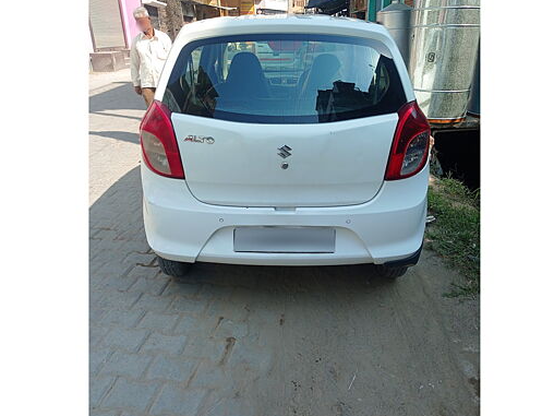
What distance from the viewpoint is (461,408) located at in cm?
183

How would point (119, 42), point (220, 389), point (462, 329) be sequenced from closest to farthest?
point (220, 389)
point (462, 329)
point (119, 42)

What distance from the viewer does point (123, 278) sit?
108 inches

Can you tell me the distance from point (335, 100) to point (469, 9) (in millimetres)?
3341

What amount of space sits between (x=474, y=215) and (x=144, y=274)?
2.91 metres

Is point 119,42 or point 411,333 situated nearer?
point 411,333

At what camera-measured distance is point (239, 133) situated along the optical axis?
192 centimetres

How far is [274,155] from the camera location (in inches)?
75.7

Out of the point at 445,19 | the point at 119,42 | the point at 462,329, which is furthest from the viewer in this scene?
the point at 119,42

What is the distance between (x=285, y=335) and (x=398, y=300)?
812mm

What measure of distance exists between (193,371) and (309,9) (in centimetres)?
2864

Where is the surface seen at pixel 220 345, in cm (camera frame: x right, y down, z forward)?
(-32, 77, 217)

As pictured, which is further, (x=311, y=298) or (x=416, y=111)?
(x=311, y=298)

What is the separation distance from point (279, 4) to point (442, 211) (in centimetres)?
4483

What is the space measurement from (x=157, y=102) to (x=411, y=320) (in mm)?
1987

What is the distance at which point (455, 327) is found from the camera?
7.53 feet

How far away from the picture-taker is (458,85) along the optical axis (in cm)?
463

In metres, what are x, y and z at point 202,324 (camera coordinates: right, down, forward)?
(-0.45, 0.70, 2.31)

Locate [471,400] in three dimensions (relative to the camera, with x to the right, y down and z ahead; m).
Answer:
(0.95, 0.94, 1.87)

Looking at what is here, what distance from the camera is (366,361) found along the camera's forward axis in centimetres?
206

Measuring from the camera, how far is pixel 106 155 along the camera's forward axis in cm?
545

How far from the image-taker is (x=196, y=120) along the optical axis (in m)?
1.97

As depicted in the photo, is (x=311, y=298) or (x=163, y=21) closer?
(x=311, y=298)
